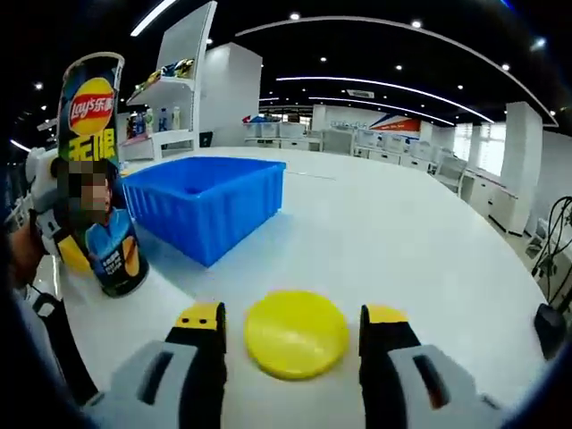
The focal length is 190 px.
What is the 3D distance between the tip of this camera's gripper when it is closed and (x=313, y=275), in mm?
40

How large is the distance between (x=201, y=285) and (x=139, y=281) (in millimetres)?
68

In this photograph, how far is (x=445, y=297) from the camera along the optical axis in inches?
5.05

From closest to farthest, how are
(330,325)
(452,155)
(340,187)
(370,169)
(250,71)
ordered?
(330,325) → (340,187) → (370,169) → (452,155) → (250,71)

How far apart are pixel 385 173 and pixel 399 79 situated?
482.2 centimetres

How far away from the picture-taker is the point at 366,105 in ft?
15.84

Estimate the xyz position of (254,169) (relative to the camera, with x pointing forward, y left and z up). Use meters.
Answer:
(0.279, 0.063, 0.070)

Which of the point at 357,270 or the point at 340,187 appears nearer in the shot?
the point at 357,270

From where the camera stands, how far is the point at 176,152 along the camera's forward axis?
3.412 ft

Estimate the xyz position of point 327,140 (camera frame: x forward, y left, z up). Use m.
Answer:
(2.246, -0.406, 0.944)

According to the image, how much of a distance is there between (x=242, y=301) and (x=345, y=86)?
6082mm

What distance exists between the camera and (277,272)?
0.556 feet

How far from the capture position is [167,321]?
0.336 ft

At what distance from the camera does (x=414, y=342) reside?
0.06 metres

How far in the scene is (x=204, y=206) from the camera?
0.453 feet

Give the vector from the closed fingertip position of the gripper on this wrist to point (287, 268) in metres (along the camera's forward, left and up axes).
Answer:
(0.047, 0.019, 0.004)

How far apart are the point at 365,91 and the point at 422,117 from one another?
6.898ft

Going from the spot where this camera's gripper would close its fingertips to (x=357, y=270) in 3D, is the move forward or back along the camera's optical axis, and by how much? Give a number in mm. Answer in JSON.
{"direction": "forward", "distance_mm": 47}

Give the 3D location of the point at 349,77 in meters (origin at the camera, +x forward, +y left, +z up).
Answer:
(3.755, -1.395, 3.544)

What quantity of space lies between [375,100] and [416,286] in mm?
6268

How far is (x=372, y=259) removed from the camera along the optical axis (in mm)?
189

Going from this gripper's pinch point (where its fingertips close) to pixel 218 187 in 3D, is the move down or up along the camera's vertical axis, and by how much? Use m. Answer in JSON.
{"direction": "up", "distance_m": 0.079}

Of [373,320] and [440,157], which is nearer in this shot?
[373,320]

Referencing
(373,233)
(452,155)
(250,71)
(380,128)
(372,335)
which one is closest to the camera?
(372,335)

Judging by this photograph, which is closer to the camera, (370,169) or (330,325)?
(330,325)

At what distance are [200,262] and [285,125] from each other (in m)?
2.63

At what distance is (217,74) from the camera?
2.15 metres
